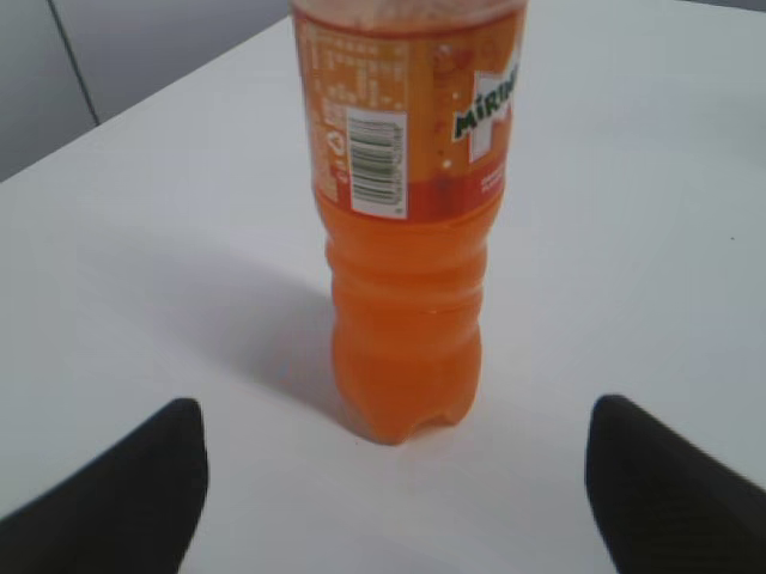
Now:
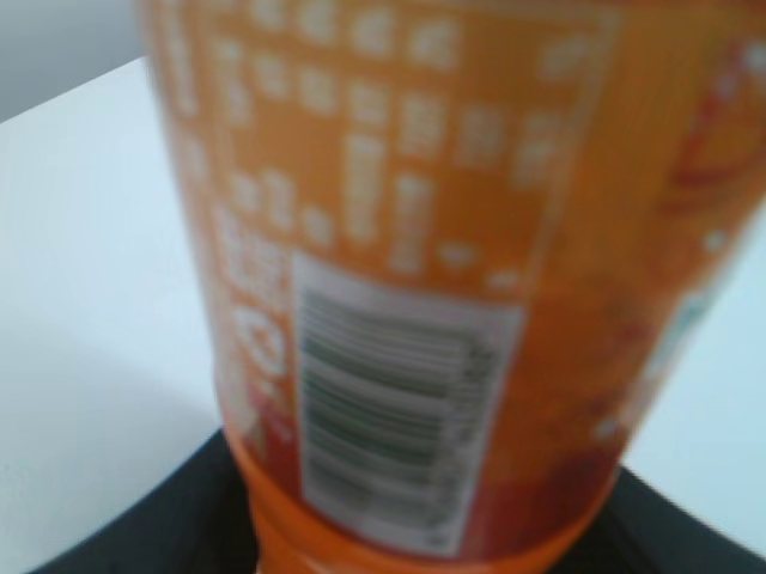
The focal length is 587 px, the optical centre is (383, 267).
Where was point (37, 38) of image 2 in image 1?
[146, 35]
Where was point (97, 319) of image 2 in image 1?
[217, 228]
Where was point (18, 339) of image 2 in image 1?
[169, 239]
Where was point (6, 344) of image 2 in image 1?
[162, 242]
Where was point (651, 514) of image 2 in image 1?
on the gripper
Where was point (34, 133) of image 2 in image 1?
[155, 108]
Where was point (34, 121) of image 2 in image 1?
[153, 99]
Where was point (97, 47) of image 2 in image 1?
[189, 40]
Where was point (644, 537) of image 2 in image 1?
on the gripper
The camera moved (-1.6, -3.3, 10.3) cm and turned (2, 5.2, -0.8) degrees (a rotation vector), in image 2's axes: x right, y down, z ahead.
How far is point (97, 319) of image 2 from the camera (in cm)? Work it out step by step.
In image 1: (217, 228)
Lens distortion: small
With the camera's turn undone = (217, 228) rotated by (-2, -5.2, 0.8) degrees = (159, 245)
Parallax in y = 245 - 319 = -74 px
Pixels from centre = 245 - 267 = -22 px
Depth = (focal length × move down - pixels from centre × move ahead) / parallax = (587 × (-3.3) - (-22) × 10.3) / (-74) = (-1937.1 - (-226.6)) / (-74) = -1710.5 / (-74) = 23.1 cm
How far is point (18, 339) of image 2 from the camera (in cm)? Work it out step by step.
In image 1: (169, 239)
Lens distortion: small
With the camera's turn undone = (169, 239) rotated by (-2, -5.2, 0.8) degrees = (107, 255)
Parallax in x = 107 - 18 = 89 px
Pixels from centre = 107 - 383 = -276 px
Depth = (focal length × move right - pixels from centre × move ahead) / parallax = (587 × (-1.6) - (-276) × 10.3) / 89 = (-939.2 - (-2842.8)) / 89 = 1903.6 / 89 = 21.4 cm
